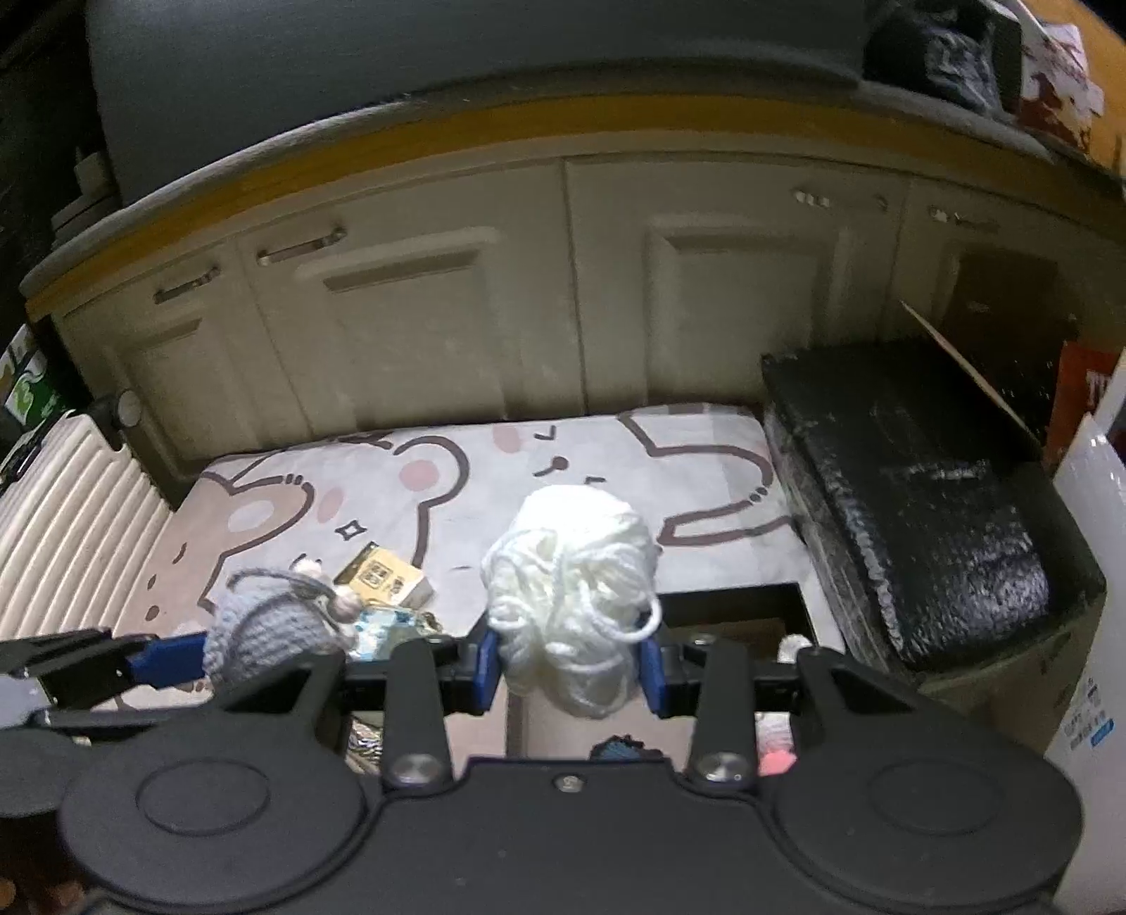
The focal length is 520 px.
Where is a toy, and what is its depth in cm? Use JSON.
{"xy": [271, 630], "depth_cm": 15.4}
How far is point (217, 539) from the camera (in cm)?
51.1
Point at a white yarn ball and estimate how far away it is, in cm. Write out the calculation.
Location: (574, 585)
Endpoints: (486, 606), (657, 598)
Apparent size = sqrt((657 - 486)^2 + (606 - 598)^2) = 171 px
True size: about 4.1 cm
Depth = focal length * true size / apparent size = 520 * 4.1 / 171 = 12.5 cm
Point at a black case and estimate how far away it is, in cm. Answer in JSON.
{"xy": [915, 507], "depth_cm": 35.8}
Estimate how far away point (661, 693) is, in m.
0.10
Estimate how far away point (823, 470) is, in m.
0.41
